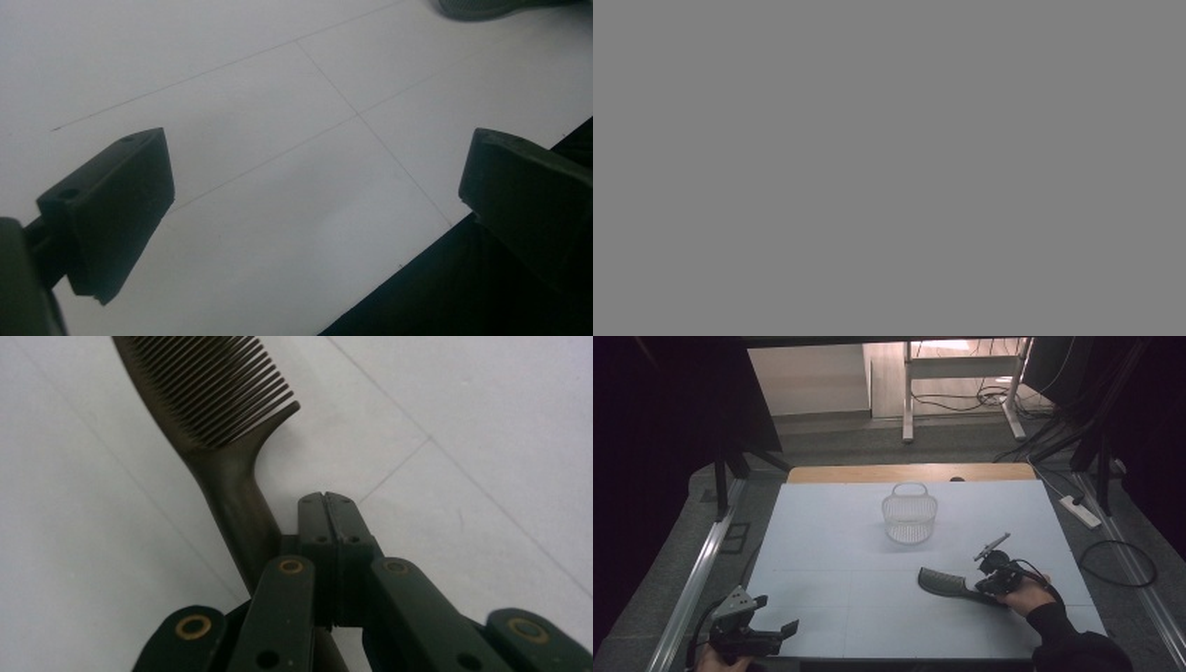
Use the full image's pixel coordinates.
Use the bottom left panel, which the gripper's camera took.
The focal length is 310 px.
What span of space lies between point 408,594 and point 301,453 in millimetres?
69

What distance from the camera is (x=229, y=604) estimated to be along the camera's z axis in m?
0.116

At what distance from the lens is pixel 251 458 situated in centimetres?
9.1

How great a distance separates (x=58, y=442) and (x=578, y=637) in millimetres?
208

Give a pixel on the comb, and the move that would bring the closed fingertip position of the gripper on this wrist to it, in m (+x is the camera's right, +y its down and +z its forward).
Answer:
(234, 486), offset (-0.027, -0.012, -0.023)

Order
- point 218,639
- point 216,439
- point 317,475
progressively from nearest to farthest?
point 218,639
point 216,439
point 317,475

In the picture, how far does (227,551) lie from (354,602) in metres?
0.058

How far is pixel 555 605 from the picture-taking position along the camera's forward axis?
105mm

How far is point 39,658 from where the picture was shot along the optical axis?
121 mm

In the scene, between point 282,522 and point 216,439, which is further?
point 282,522

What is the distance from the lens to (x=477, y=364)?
0.362 ft

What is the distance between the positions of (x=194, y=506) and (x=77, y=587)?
0.058m

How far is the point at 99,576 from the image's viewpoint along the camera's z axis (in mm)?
120

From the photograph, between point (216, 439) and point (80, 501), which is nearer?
point (216, 439)

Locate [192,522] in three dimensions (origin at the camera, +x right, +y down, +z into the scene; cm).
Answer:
(-4.0, 0.8, 11.8)

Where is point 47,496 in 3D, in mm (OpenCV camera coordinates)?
(-102, -3, 123)

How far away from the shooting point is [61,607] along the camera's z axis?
0.121m

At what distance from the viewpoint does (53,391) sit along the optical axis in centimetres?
12.5
